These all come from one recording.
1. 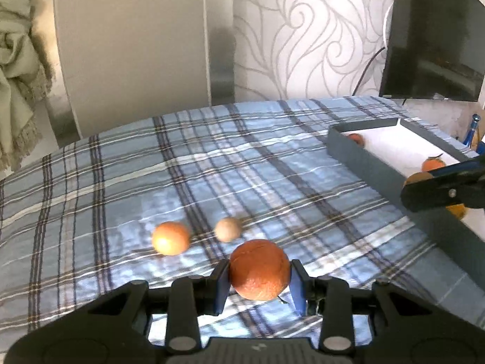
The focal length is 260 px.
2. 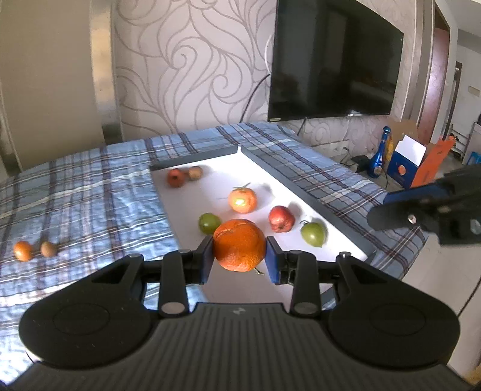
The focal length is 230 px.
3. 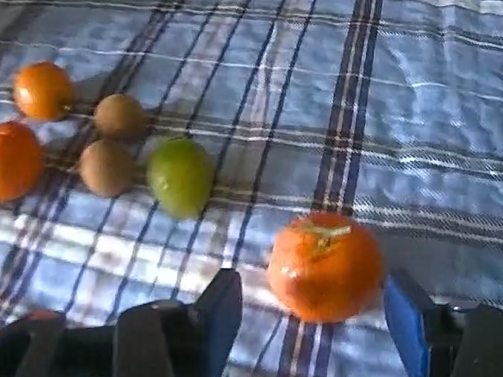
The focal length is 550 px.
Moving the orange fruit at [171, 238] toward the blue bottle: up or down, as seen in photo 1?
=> up
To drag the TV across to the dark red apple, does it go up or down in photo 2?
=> down
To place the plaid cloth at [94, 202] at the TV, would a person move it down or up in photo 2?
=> up
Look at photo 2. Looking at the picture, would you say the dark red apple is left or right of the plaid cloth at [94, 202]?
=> right
